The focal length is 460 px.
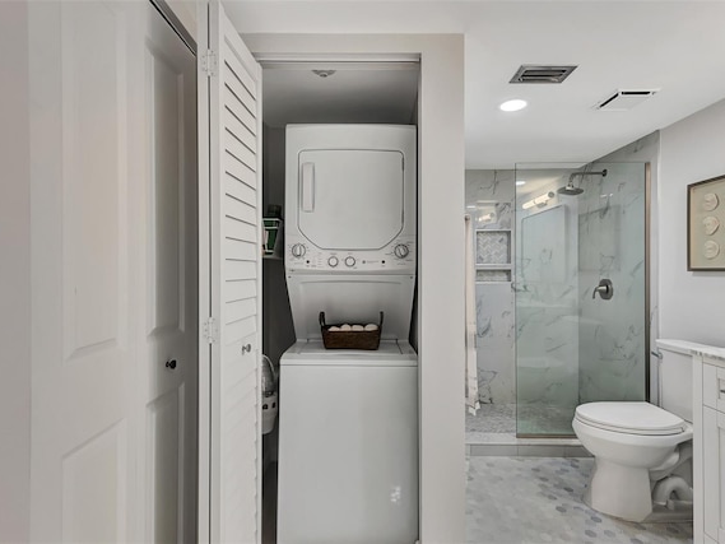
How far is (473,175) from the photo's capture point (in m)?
4.21

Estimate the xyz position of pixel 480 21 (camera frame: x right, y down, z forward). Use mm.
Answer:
(455, -961, 1768)

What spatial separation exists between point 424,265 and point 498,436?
2.18 metres

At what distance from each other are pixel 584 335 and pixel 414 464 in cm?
188

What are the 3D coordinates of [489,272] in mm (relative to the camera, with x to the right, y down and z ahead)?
(1166, 0, 4216)

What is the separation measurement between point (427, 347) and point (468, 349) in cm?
214

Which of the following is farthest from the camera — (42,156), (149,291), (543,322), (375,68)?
(543,322)

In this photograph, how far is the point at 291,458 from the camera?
209 cm

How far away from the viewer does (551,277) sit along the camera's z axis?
3.30 m

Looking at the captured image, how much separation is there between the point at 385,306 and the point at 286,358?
651 millimetres

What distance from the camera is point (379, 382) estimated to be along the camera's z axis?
2.09m

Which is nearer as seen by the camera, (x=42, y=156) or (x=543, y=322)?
(x=42, y=156)

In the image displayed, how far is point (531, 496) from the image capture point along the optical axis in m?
2.74

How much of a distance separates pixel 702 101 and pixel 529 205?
114cm

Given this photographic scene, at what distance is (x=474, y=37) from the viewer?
6.20ft

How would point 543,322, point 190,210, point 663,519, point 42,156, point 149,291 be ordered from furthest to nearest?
1. point 543,322
2. point 663,519
3. point 190,210
4. point 149,291
5. point 42,156

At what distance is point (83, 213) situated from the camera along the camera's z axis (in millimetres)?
1087

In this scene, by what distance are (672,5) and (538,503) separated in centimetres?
250

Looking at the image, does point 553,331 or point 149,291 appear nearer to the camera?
point 149,291

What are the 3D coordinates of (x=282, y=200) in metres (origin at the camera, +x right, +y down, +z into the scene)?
(-0.53, -0.47, 3.06)

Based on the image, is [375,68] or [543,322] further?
[543,322]

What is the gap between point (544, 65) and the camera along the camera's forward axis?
6.89ft

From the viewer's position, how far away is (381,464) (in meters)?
2.08
